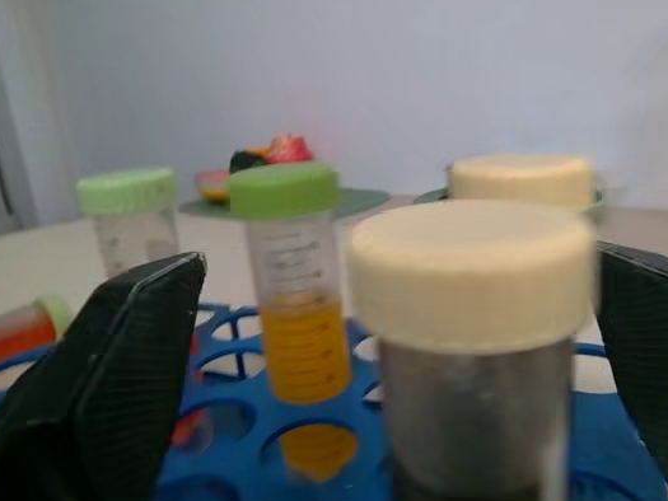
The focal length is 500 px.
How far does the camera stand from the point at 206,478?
0.443 feet

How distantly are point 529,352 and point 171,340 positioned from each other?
0.171 feet

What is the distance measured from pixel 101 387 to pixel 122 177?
13.5 cm

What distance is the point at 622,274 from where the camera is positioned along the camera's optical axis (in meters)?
0.079

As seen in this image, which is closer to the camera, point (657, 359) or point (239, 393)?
point (657, 359)

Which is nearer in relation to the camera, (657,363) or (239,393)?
(657,363)

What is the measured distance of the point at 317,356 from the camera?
0.525 feet

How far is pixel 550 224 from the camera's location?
0.220 feet

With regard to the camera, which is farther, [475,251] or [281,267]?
[281,267]

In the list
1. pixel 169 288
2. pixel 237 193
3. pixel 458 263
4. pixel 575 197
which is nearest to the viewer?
pixel 458 263

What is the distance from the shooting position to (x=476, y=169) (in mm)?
121

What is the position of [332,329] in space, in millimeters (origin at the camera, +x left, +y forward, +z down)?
(0, 160, 25)

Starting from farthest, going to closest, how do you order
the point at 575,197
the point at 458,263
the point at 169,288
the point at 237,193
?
the point at 237,193 → the point at 575,197 → the point at 169,288 → the point at 458,263

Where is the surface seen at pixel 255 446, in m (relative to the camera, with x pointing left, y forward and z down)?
(0.022, 0.143, 0.055)

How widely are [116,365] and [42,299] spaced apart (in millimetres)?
304

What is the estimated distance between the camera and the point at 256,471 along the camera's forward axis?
0.133 meters

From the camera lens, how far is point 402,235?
68 mm

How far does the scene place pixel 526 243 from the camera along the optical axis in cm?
6.0

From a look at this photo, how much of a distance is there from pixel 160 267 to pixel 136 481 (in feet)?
0.106

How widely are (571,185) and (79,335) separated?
0.100 meters

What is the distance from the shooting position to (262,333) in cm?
16.6

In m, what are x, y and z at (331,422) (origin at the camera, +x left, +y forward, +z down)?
(0.000, 0.152, 0.051)
